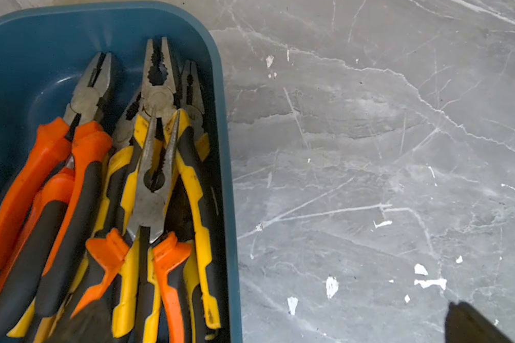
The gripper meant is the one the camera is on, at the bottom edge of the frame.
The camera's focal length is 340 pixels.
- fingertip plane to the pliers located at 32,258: 7.6 centimeters.
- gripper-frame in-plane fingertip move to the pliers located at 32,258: Left by 13.3 centimeters; down by 5.9 centimeters.
